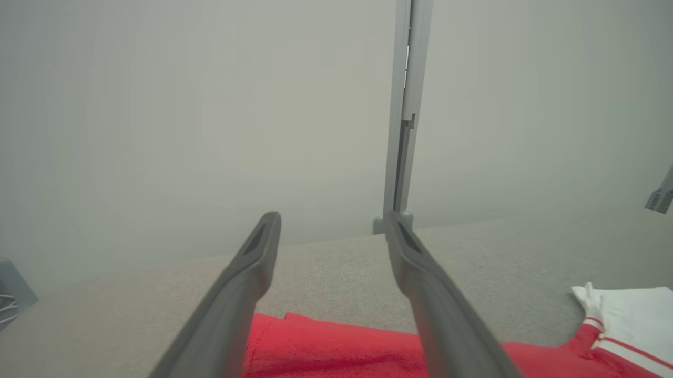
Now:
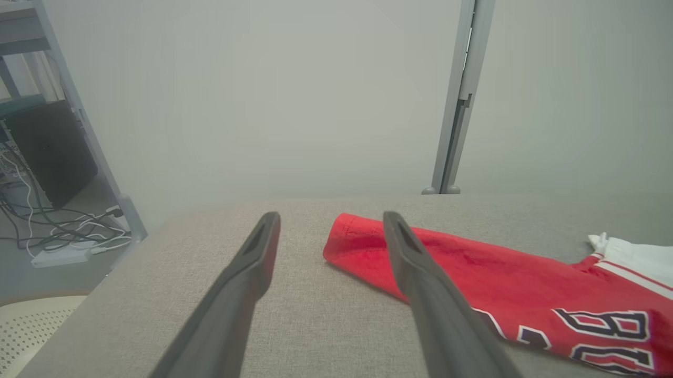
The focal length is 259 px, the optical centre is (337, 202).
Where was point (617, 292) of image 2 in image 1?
out of view
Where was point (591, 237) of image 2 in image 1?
[575, 289]
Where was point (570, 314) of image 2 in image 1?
out of view
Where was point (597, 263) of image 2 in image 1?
[600, 342]
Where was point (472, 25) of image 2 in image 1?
[409, 40]
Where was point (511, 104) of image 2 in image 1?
[456, 122]
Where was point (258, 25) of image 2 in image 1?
[156, 39]
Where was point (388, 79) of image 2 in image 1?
[323, 100]
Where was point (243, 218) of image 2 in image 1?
[125, 307]
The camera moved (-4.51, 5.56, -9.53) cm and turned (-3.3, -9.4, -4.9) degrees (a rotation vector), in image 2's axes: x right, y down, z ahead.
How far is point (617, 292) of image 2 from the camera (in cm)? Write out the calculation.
Same point in image 1: out of view, so can't triangulate
Depth by eye ≈ 22.4 cm
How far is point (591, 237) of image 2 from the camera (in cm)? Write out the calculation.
Same point in image 1: (575, 289)
Lens distortion: too large to triangulate
Depth by eye ≈ 31.6 cm
